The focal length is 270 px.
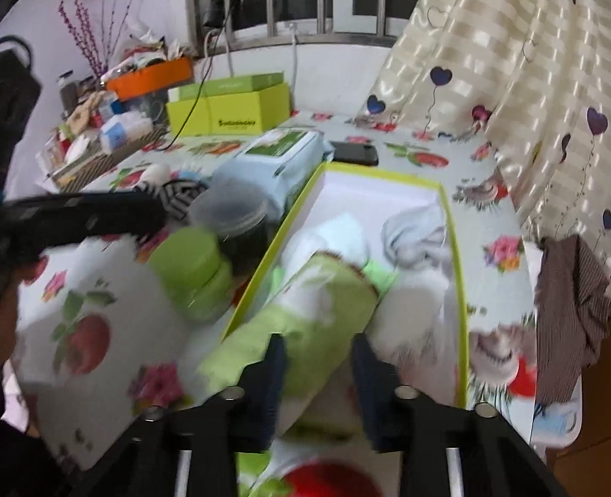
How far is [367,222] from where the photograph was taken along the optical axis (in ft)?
0.945

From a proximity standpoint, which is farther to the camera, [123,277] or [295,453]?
[123,277]

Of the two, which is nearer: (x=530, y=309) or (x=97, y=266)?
(x=530, y=309)

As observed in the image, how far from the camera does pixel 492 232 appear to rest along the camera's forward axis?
261mm

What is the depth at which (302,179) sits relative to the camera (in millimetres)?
286

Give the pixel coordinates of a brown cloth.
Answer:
(574, 308)

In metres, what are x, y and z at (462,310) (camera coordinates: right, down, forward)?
(0.112, 0.042, 0.164)

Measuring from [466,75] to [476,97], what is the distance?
0.055 m

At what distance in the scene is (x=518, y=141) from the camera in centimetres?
41.2

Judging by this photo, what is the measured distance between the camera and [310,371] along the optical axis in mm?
120

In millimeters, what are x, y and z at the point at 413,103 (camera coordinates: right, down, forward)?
(222, -314, 478)

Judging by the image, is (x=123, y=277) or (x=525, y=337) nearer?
(x=525, y=337)

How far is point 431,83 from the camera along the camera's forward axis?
41.5 cm

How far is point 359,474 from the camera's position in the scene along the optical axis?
0.116m

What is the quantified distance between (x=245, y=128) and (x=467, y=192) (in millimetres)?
442

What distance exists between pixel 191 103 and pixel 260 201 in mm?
470

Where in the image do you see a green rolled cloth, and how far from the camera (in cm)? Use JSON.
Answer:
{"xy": [311, 320], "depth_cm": 13.6}

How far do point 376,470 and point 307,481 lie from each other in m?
0.042

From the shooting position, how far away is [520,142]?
409mm
